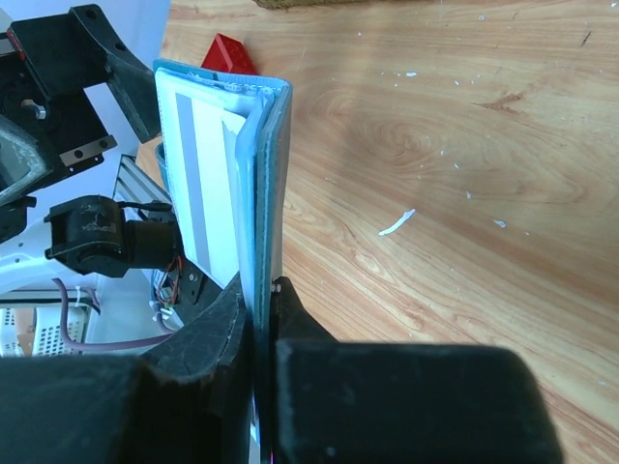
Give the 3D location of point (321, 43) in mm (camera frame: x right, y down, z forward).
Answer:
(10, -169, 371)

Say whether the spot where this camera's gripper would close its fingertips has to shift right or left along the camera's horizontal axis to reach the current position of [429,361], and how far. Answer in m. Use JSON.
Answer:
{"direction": "right", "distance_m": 0.026}

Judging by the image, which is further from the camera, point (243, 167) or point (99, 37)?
point (99, 37)

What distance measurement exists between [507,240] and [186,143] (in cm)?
18.4

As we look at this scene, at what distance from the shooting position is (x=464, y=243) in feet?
0.857

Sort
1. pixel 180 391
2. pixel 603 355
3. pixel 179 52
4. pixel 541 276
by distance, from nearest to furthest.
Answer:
1. pixel 180 391
2. pixel 603 355
3. pixel 541 276
4. pixel 179 52

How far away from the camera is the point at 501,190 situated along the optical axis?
0.247 meters

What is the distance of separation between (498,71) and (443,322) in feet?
0.513

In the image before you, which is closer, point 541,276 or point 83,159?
point 541,276

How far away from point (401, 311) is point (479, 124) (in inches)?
5.15

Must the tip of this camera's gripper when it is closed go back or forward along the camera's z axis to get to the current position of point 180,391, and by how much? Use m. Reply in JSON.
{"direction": "back", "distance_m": 0.105}

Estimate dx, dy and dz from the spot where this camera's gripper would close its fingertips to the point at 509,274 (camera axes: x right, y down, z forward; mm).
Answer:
(128, 7, 93)

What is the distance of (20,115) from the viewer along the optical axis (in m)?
0.252

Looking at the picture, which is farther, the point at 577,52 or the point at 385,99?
the point at 385,99

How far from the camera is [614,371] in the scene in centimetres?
20.3

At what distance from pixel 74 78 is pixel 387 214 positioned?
235 millimetres

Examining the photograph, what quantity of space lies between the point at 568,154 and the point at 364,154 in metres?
0.139

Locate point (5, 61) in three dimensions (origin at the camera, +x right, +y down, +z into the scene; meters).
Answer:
(-0.194, -0.109, 0.249)

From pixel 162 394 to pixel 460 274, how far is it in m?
0.246

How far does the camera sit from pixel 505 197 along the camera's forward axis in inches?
9.66

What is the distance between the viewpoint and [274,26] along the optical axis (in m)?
0.428

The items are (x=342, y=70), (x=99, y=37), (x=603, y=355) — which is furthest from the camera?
(x=342, y=70)

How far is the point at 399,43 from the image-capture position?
1.010 feet

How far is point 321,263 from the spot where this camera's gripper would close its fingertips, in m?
0.204

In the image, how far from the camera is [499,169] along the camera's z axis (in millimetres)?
249

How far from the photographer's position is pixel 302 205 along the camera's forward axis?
1.229ft

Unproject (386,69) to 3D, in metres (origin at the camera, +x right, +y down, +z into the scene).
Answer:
(0.058, -0.123, 0.316)
